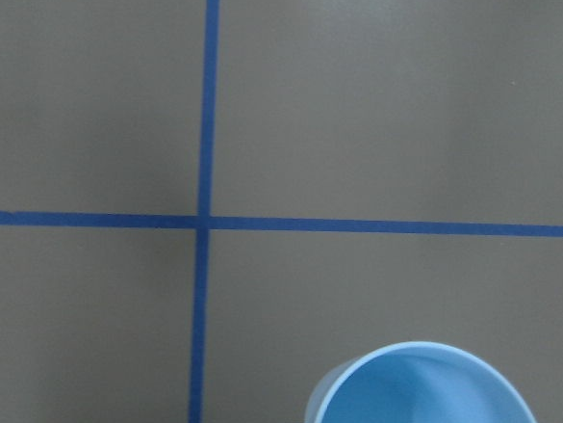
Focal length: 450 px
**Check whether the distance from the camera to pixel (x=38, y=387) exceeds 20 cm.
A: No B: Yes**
B

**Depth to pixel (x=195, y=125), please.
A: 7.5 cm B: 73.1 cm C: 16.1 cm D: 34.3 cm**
D

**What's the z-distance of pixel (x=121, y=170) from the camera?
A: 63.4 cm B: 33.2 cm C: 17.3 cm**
B

